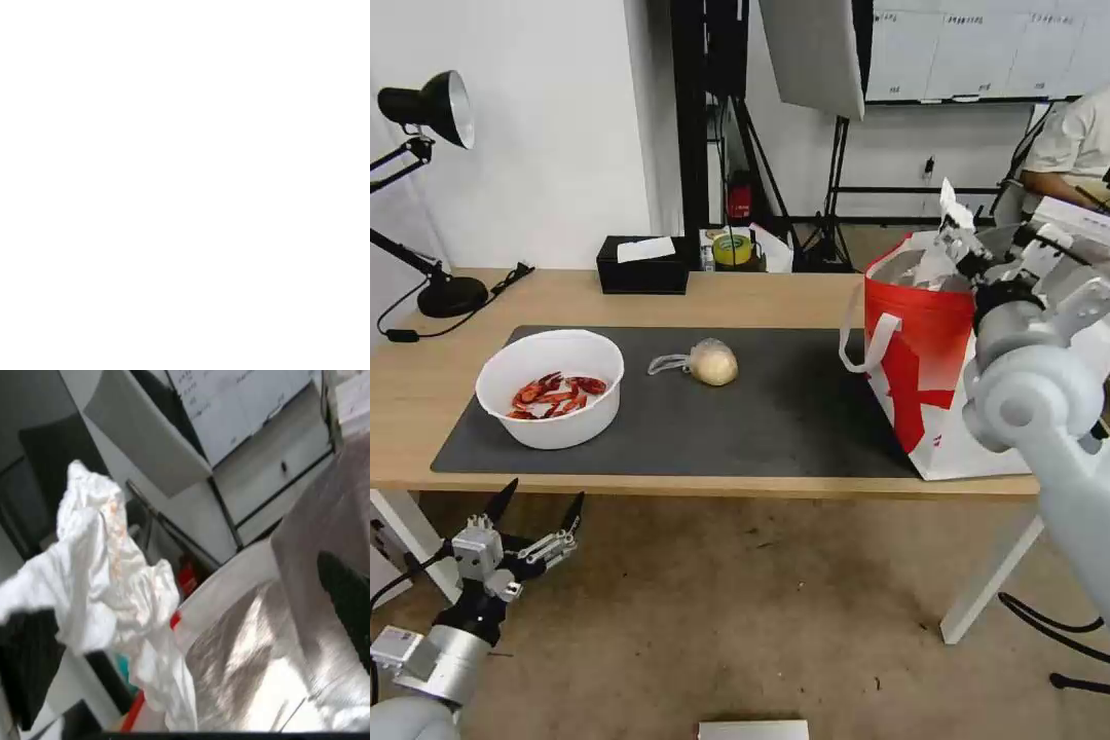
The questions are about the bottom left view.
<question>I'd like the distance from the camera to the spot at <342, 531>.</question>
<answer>About 28.2 cm.</answer>
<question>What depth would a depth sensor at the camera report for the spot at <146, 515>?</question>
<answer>About 256.8 cm.</answer>
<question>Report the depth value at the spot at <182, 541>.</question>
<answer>About 282.8 cm.</answer>
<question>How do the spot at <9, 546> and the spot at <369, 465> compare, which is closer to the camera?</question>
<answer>The spot at <369, 465>.</answer>
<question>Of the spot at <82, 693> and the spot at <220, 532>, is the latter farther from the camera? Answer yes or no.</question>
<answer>Yes.</answer>
